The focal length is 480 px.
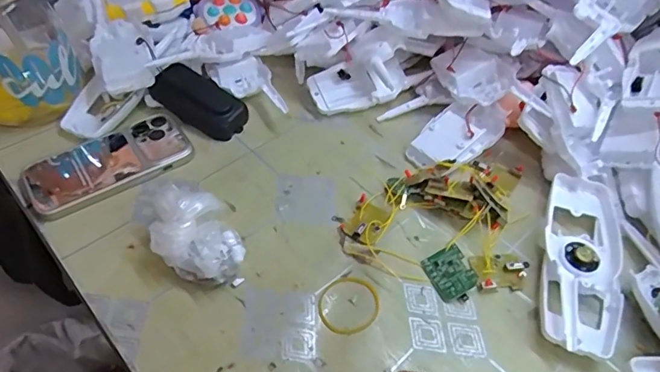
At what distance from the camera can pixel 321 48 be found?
0.500 meters

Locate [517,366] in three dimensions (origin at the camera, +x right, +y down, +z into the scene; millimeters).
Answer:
(140, 134, 356)

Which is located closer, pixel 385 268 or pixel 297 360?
pixel 297 360

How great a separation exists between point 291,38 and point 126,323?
32.6 centimetres

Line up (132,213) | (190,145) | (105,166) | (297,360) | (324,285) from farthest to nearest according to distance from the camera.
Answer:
(105,166)
(190,145)
(132,213)
(324,285)
(297,360)

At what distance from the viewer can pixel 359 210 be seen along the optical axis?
0.443 m

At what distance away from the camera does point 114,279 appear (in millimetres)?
392

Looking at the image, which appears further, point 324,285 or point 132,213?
point 132,213

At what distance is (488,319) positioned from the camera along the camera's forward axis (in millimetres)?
381

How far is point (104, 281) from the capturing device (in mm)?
391

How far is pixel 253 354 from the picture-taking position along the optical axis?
1.156 ft

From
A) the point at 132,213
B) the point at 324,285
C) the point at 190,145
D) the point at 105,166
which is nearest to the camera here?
the point at 324,285

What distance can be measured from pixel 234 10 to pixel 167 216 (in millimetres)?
339

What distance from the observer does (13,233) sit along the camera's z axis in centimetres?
66.4

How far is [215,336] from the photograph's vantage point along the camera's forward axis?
0.361 meters

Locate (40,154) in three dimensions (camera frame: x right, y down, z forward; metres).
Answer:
(-0.289, -0.032, 0.480)

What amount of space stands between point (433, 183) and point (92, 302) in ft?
1.000

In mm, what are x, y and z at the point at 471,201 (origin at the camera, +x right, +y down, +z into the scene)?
(126, 14, 426)

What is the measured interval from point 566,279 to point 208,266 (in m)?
0.281

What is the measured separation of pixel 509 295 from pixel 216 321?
0.237 meters

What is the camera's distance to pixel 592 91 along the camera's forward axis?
1.488 feet

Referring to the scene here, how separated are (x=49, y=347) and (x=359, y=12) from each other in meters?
0.679

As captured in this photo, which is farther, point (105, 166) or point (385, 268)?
point (105, 166)
